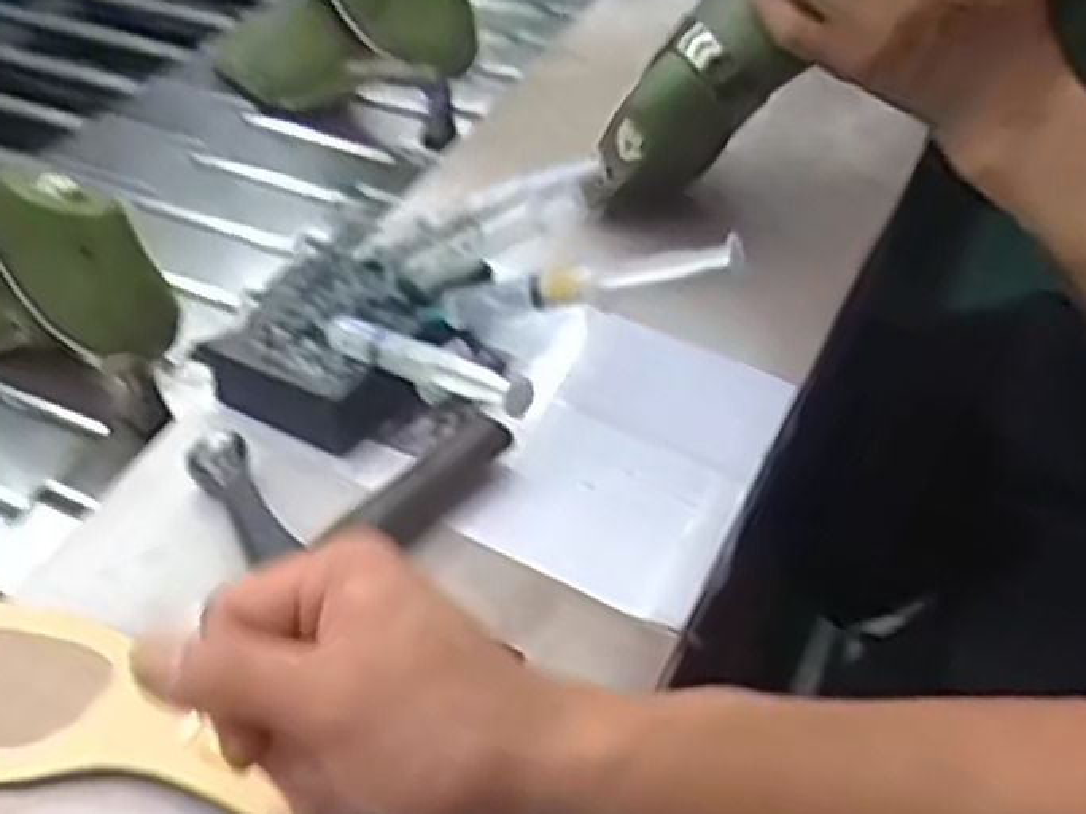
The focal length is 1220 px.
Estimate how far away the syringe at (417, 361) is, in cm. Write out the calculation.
Edges: (326, 336), (532, 403)
Actual span ≈ 9.1 cm
Span in pixels = √((532 - 326)² + (403 - 336)²) = 217 px
Distance = focal length · actual span / span in pixels = 1220 · 9.1 / 217 = 51.2 cm
